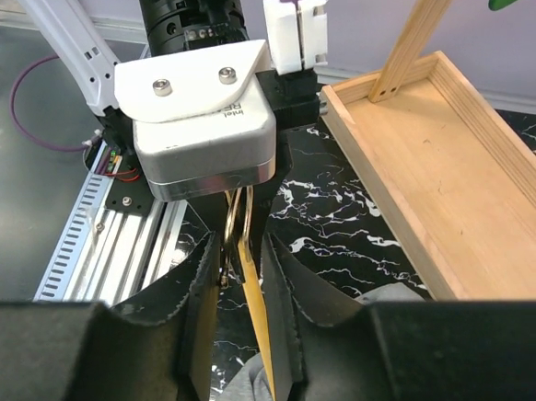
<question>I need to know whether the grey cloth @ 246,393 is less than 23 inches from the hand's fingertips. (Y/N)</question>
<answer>Y.</answer>
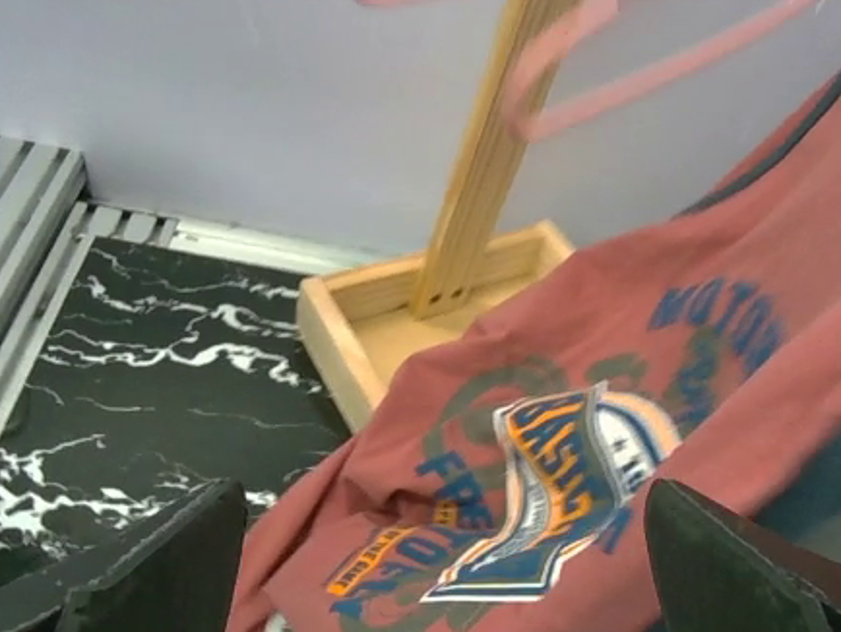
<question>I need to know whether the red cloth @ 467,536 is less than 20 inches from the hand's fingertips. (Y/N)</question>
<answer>Y.</answer>
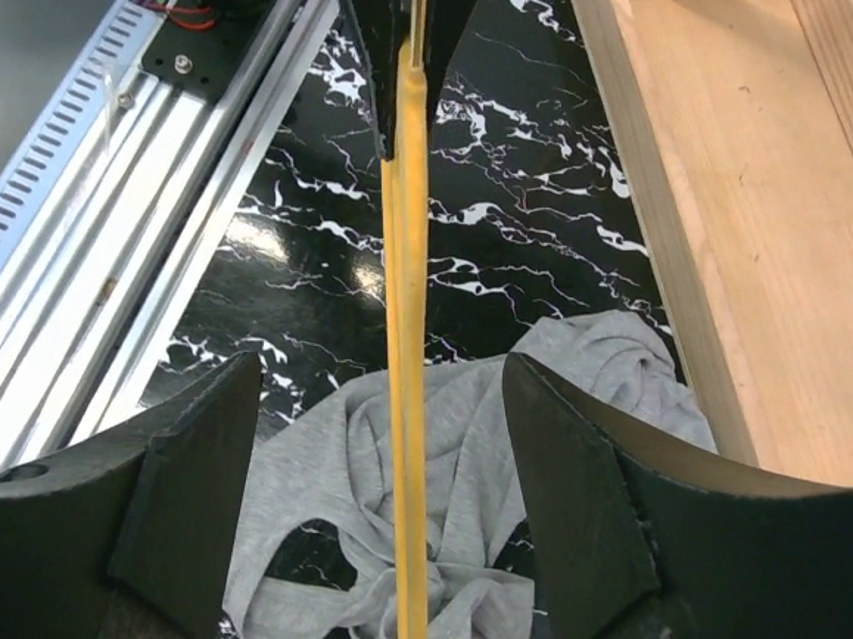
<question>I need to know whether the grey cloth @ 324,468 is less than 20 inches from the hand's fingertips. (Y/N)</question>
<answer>Y.</answer>
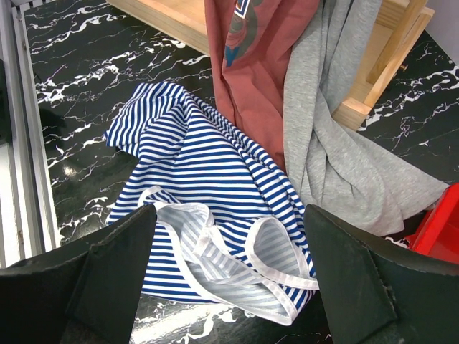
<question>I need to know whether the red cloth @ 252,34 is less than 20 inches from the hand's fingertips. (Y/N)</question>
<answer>Y.</answer>
